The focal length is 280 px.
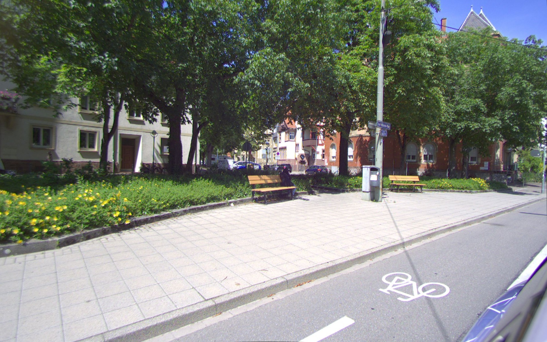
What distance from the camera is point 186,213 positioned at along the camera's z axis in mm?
6653

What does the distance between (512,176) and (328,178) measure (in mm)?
25923

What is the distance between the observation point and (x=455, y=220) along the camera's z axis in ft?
25.1

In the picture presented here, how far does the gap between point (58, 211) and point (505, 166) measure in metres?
47.1

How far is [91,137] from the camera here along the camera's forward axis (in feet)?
78.2

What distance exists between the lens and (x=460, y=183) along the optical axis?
54.5 ft

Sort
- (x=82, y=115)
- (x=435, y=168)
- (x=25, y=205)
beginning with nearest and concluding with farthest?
(x=25, y=205), (x=82, y=115), (x=435, y=168)

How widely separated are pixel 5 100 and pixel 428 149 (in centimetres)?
4099

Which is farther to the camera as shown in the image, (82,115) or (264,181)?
(82,115)

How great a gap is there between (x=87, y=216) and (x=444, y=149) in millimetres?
38845

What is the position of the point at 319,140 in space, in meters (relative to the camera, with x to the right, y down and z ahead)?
(9.70, -5.07, 55.09)

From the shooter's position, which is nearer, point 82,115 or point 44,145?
point 44,145

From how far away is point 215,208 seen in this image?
7.54 metres

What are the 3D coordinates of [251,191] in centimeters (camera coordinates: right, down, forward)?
(-63, 75, 942)

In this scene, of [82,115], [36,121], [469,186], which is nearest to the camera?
[469,186]

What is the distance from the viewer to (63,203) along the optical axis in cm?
471

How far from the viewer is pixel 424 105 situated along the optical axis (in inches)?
613

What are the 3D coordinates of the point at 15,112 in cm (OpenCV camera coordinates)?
(-1703, -355, 1896)

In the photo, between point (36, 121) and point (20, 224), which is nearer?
point (20, 224)

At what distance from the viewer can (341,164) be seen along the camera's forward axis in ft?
65.6

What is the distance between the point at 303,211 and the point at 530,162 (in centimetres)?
3998

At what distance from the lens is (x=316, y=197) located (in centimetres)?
1071

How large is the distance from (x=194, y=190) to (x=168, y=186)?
0.68 meters
